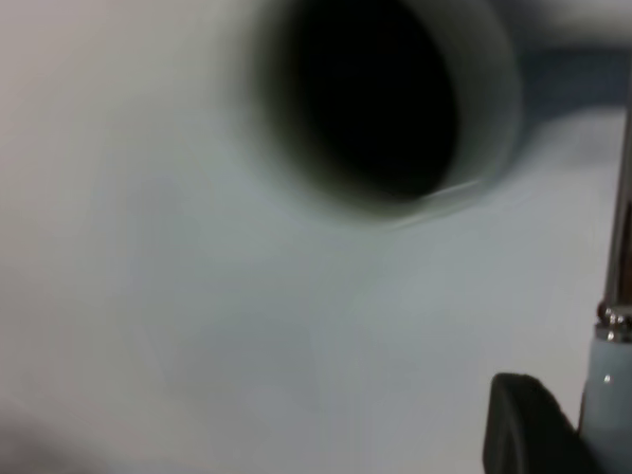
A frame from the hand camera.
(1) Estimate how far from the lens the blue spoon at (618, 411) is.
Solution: Approx. 4.5 inches
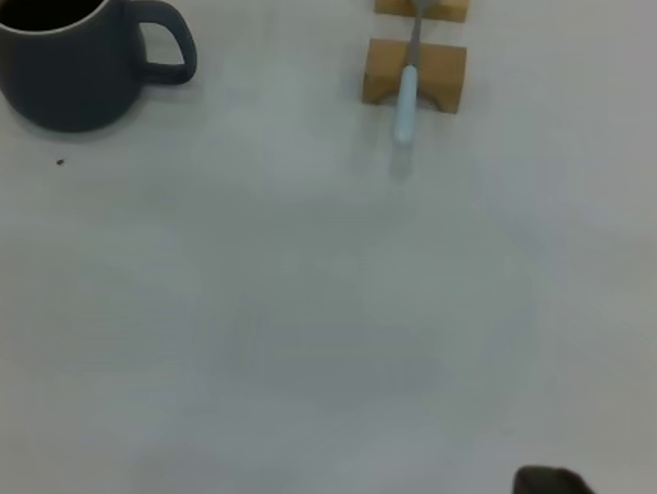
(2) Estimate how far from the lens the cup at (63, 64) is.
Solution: Approx. 20.8 inches
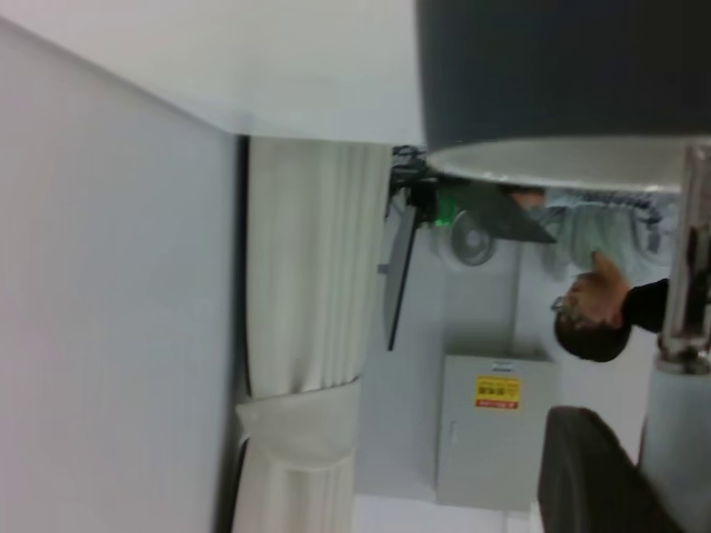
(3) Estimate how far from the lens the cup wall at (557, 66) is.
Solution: Approx. 3.2 inches
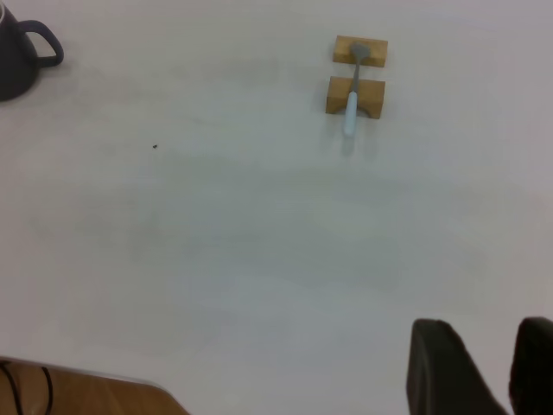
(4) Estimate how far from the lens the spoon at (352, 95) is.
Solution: Approx. 22.2 inches
